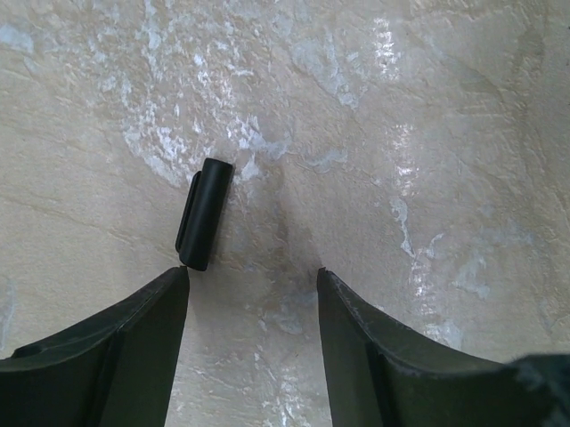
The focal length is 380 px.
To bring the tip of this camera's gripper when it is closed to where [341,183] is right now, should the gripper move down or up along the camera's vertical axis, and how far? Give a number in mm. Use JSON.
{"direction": "up", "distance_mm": 37}

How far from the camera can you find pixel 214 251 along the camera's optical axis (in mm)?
153

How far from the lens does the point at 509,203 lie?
15.2 centimetres

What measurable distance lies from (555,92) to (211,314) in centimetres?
15.9

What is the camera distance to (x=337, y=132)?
147 mm

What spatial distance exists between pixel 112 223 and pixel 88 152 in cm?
2.9

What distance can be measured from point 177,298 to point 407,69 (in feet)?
0.388

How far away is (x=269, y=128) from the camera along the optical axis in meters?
0.147

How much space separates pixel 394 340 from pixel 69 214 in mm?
132

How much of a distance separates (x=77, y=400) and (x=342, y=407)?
0.065m

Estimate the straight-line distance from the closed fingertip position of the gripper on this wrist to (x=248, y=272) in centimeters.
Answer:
0.7

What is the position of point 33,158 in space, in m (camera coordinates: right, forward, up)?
(-0.099, 0.147, 0.022)

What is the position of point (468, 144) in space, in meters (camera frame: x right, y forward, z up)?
(0.070, 0.149, 0.026)

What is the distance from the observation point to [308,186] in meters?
0.150

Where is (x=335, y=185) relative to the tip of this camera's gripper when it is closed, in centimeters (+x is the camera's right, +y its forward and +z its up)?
(3.3, 0.3, 3.6)

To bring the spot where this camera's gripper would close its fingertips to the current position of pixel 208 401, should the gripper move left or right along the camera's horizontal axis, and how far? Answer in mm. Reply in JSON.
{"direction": "left", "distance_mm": 20}

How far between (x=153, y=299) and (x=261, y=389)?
0.260ft

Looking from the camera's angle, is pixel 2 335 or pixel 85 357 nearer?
pixel 85 357

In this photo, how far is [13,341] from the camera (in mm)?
157

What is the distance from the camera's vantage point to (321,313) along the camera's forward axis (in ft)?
0.460

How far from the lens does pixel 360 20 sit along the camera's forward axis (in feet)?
0.465

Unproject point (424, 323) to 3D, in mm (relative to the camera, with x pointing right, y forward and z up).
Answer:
(57, 159, -45)

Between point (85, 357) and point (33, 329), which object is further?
point (33, 329)

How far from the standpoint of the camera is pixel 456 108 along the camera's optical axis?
0.482 ft

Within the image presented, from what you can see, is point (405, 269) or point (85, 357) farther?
point (405, 269)
